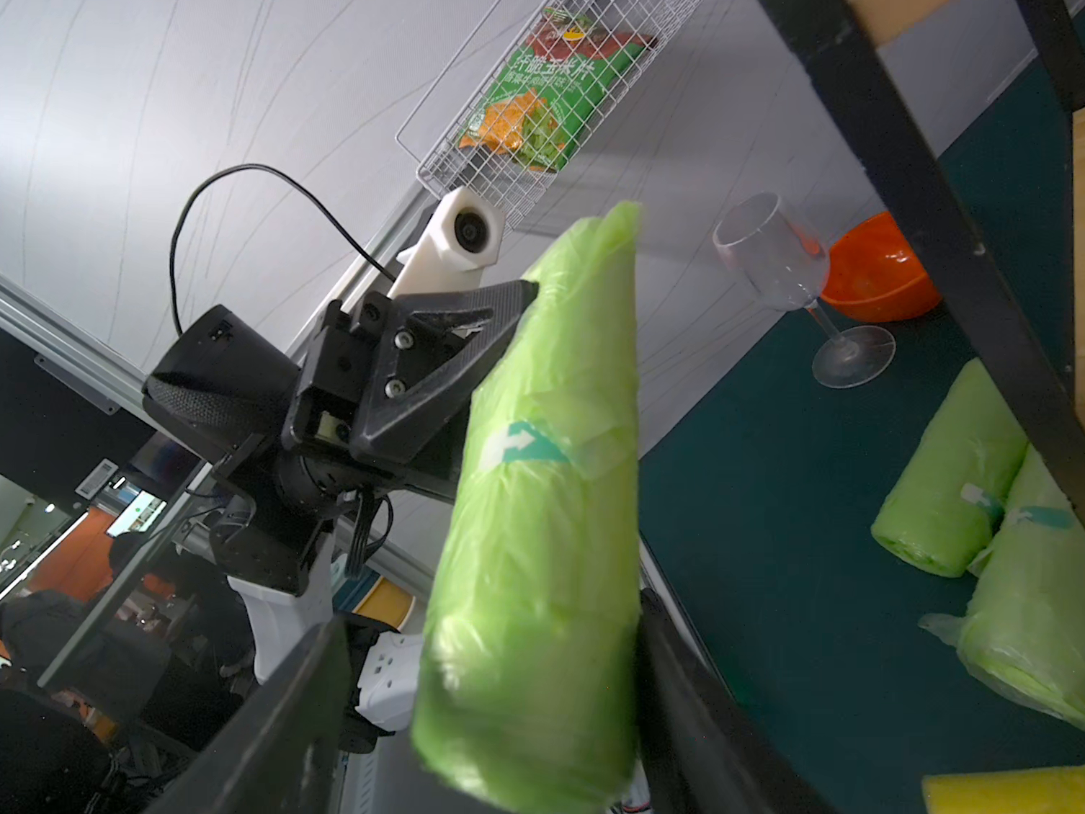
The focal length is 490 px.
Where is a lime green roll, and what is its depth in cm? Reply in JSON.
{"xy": [524, 732], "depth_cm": 7.9}
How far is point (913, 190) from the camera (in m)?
0.115
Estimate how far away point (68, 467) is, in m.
0.634
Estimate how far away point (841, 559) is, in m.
0.366
